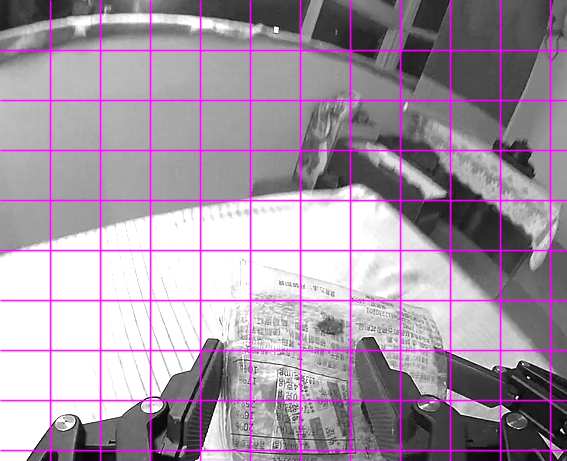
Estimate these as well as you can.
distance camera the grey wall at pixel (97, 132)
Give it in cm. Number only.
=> 52.4
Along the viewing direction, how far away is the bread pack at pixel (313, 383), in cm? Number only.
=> 9.3
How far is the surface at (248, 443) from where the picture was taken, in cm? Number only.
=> 7.6
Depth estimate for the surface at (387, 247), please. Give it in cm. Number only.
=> 32.1
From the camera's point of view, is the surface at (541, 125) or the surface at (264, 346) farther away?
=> surface at (541, 125)
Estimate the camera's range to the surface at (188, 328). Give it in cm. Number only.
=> 18.9
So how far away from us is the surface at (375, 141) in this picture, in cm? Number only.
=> 90.4
